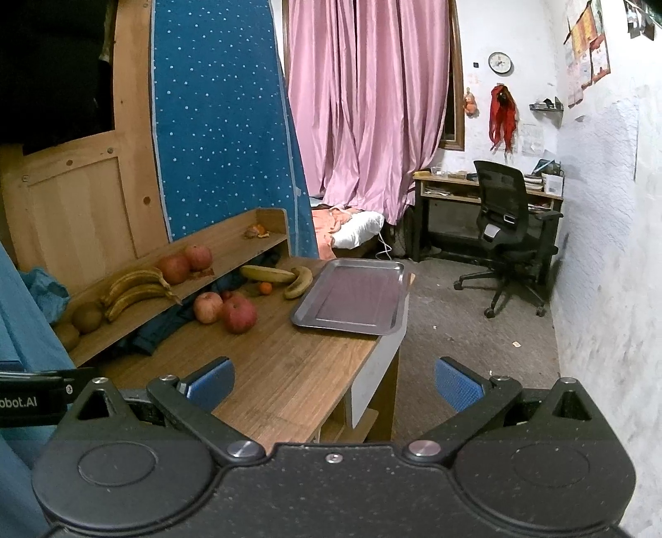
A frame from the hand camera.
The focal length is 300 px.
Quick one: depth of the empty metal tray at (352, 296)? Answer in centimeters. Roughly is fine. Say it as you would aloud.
Sixty-six centimetres.

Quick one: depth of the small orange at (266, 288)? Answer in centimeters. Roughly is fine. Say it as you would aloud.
Sixty-eight centimetres.

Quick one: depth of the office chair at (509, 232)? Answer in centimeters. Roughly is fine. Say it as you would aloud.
One hundred sixty-two centimetres.

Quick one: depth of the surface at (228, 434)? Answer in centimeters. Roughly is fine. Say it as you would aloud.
Six centimetres.

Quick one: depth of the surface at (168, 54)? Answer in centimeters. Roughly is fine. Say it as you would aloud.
Forty-seven centimetres.

